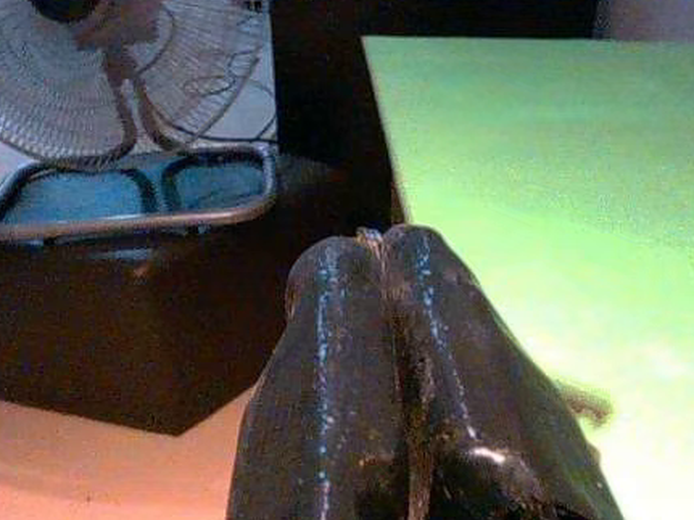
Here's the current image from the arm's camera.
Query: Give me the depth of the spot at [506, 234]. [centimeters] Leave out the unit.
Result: 40.7
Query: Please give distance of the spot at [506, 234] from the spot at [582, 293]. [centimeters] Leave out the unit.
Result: 6.3
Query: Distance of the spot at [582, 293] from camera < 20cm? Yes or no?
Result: no
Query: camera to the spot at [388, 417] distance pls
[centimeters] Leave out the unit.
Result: 6.2
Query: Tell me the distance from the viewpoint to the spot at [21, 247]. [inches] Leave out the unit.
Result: 32.0
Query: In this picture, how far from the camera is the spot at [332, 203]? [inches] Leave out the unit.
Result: 38.1
